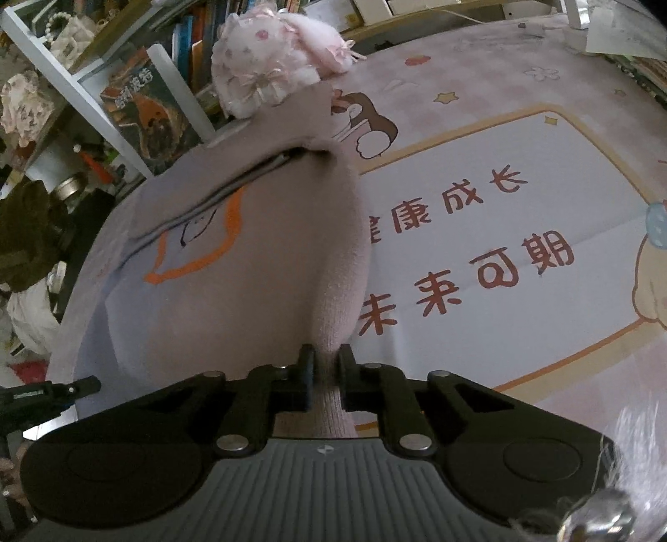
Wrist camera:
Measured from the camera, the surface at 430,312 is 159 mm away.
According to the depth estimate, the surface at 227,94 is 422 mm from the camera.
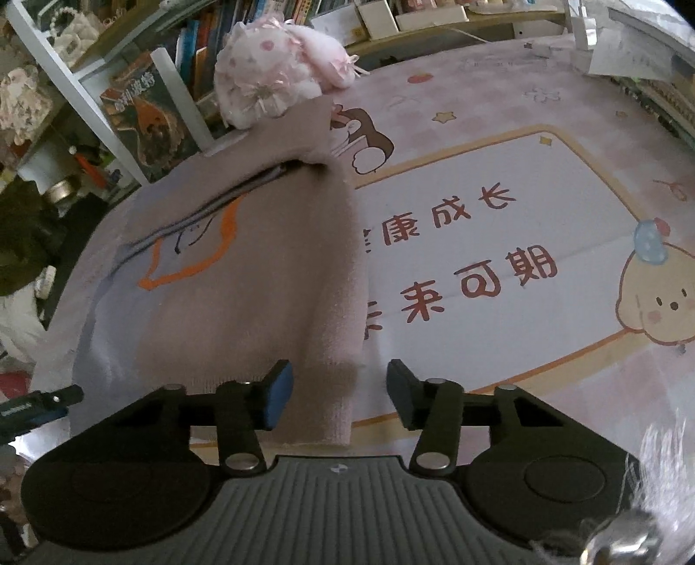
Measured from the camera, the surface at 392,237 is 220 mm away.
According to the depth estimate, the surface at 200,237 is 309 mm from the camera.
